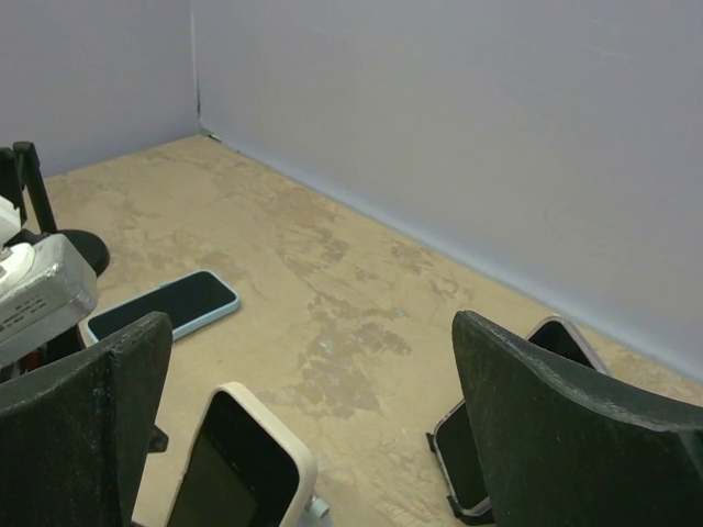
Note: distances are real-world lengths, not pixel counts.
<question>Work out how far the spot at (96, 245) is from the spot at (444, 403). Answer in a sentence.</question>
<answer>A straight line from the spot at (96, 245) to the spot at (444, 403) would be 17 inches long.</answer>
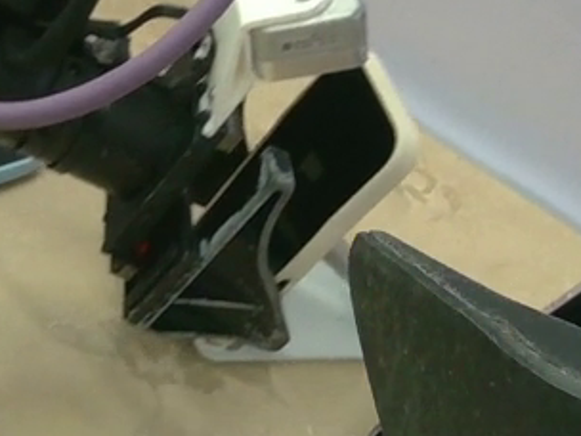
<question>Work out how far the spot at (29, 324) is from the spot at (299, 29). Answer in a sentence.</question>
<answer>A straight line from the spot at (29, 324) to the spot at (299, 29) would be 9 inches long.</answer>
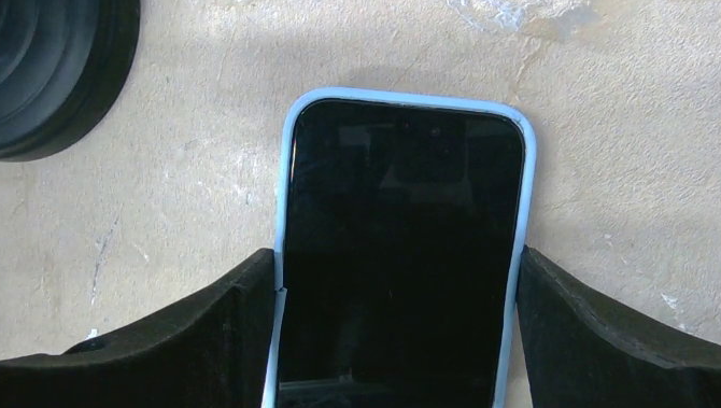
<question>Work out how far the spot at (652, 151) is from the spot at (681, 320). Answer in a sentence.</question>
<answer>A straight line from the spot at (652, 151) to the spot at (681, 320) would be 2 inches long.</answer>
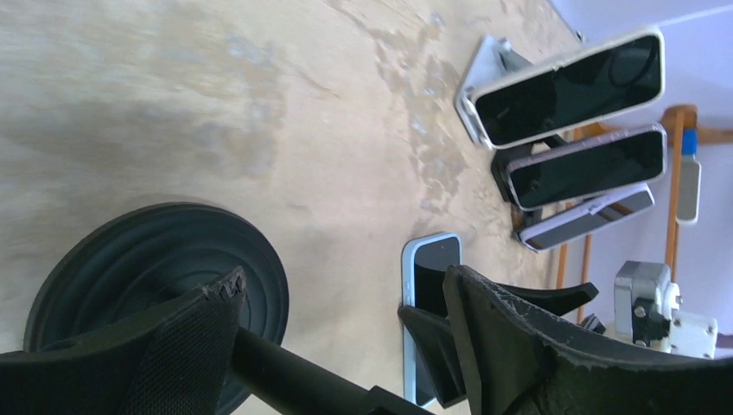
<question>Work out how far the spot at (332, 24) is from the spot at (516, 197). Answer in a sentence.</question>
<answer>A straight line from the spot at (332, 24) to the spot at (516, 197) would be 12 inches long.</answer>
